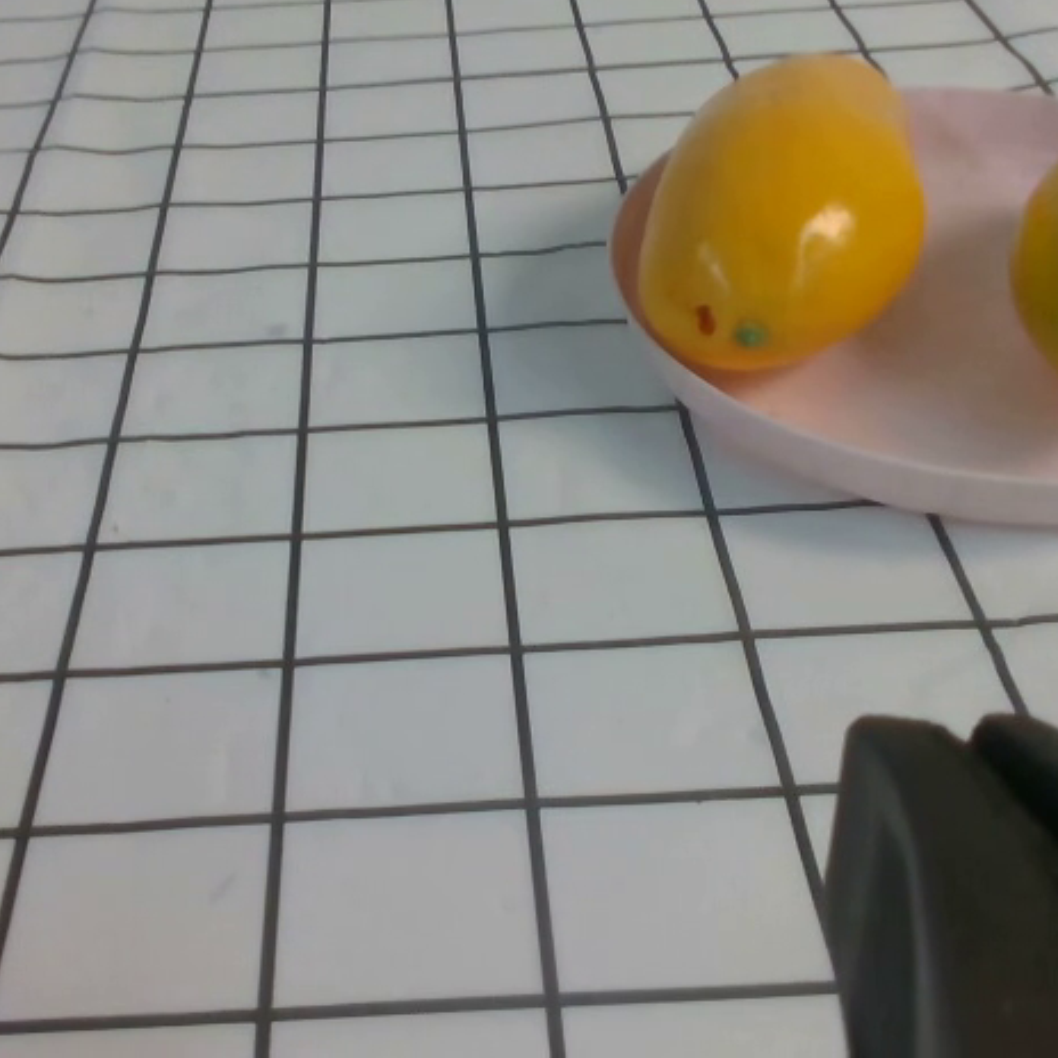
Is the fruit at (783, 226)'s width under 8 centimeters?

Yes.

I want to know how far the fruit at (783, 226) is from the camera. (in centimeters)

30.6 centimeters.

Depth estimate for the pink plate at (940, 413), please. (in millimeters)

336 millimeters.

